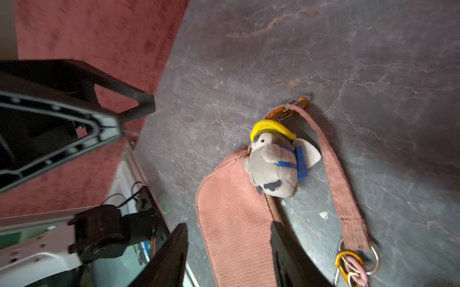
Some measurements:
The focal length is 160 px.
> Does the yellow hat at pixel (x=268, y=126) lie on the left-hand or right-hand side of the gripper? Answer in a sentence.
To center on the yellow hat at pixel (x=268, y=126), the arm must translate right.
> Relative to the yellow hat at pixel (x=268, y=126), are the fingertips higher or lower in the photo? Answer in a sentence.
The fingertips are lower in the photo.
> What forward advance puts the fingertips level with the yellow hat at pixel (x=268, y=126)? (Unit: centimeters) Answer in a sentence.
The remaining forward travel before the fingers are even with the yellow hat at pixel (x=268, y=126) is 12.3cm.
